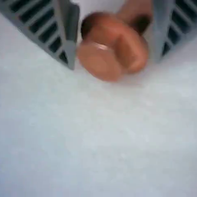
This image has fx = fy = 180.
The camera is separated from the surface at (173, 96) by 15 cm.
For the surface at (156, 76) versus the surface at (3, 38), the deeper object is the surface at (156, 76).
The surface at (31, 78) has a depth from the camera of 12 cm.
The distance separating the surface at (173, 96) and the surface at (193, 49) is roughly 4 cm.
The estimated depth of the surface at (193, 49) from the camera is 14 cm.
